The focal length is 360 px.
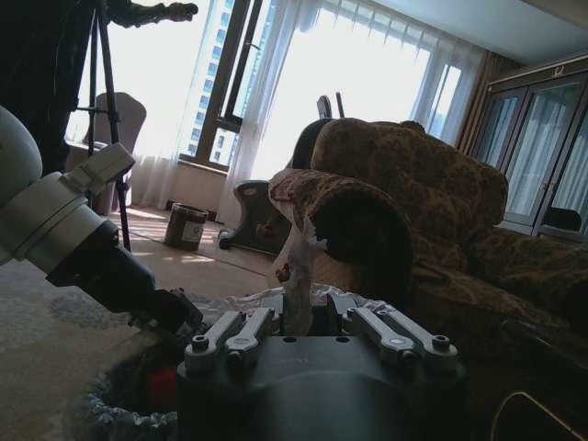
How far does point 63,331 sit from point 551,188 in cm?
296.6

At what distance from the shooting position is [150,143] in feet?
10.403

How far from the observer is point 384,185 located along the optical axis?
150.2 centimetres

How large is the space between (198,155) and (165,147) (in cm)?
29.6

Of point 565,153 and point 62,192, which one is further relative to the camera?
point 565,153

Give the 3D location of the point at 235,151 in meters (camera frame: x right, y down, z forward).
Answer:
(-0.487, -0.654, 3.247)

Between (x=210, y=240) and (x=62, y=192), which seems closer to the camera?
(x=62, y=192)

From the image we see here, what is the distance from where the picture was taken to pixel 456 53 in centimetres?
346.2

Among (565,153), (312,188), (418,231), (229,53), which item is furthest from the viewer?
(229,53)

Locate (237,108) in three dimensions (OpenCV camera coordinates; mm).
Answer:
(-477, -1050, 3281)

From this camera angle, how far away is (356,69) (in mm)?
3310

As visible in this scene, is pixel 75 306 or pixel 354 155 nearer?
pixel 75 306

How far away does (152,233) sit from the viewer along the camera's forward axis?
237.2 cm

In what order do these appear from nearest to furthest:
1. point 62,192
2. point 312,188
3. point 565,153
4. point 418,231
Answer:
point 62,192 → point 312,188 → point 418,231 → point 565,153

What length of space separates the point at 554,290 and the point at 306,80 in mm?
2699

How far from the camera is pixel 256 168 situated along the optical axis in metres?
3.283

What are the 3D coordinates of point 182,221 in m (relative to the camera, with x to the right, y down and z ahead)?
(-0.650, -0.010, 2.177)

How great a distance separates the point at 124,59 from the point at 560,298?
11.124 feet

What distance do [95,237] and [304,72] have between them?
3264mm

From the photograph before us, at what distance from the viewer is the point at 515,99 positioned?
3046 millimetres

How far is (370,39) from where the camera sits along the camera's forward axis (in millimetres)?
3286

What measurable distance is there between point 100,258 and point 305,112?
3.186 meters

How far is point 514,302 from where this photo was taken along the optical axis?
1074mm
